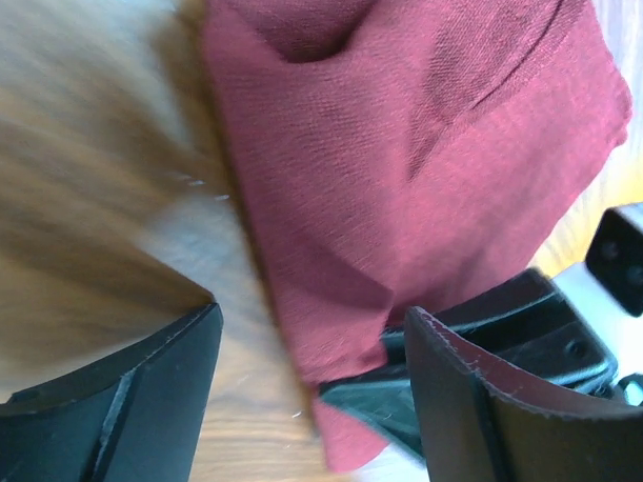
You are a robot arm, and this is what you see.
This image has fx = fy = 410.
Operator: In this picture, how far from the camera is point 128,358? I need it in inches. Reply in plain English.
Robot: Relative to the camera, point 128,358 sits at a depth of 3.7 inches.
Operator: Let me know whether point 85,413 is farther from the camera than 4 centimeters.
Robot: yes
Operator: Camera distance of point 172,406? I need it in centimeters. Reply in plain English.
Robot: In camera coordinates, point 172,406 has a depth of 10.4 centimeters.
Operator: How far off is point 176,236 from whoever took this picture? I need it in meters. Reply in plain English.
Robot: Along the camera's viewing axis, point 176,236 is 0.127 meters out.
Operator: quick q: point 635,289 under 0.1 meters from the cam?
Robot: no
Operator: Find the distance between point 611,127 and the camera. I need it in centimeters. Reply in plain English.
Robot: Point 611,127 has a depth from the camera of 25.2 centimeters.
